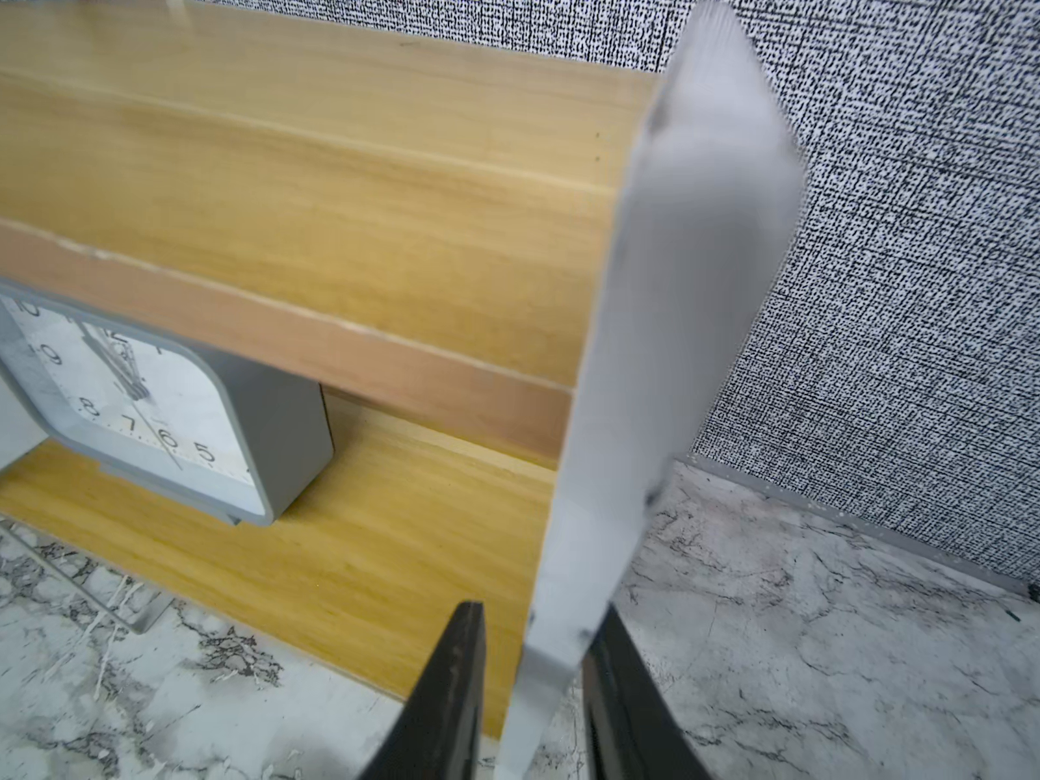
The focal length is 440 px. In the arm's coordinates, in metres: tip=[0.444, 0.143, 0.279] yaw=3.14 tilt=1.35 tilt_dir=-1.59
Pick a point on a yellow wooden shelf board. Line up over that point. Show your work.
Yellow wooden shelf board: pixel (411, 532)
Spot straight below the gripper: below the image
Error right in the image ≈ -0.053 m
Error up in the image ≈ 0.081 m
Image right, in the arm's axes = (cos(yaw), sin(yaw)) = (cos(3.14), sin(3.14)) = (-1.000, 0.002)
Image up, in the arm's axes = (-sin(yaw), cos(yaw)) = (-0.002, -1.000)
Move = error right * image right + error up * image up = -0.053 * (-1.000, 0.002) + 0.081 * (-0.002, -1.000) = (0.053, -0.081) m
Target = tip + move = (0.444, 0.143) + (0.053, -0.081) = (0.497, 0.062) m
Distance to move = sqrt(0.053^2 + (-0.081)^2) = 0.097 m
Lined up before the move (within 0.02 m)? 0.097 >= 0.02, so no
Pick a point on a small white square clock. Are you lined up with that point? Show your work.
Small white square clock: pixel (203, 424)
Spot straight below the gripper: below the image
Error right in the image ≈ -0.134 m
Error up in the image ≈ 0.086 m
Image right, in the arm's axes = (cos(yaw), sin(yaw)) = (cos(3.14), sin(3.14)) = (-1.000, 0.002)
Image up, in the arm's axes = (-sin(yaw), cos(yaw)) = (-0.002, -1.000)
Move = error right * image right + error up * image up = -0.134 * (-1.000, 0.002) + 0.086 * (-0.002, -1.000) = (0.134, -0.086) m
Target = tip + move = (0.444, 0.143) + (0.134, -0.086) = (0.578, 0.057) m
Distance to move = sqrt(0.134^2 + (-0.086)^2) = 0.159 m
Lined up (within 0.02 m)? 0.159 >= 0.02, so no
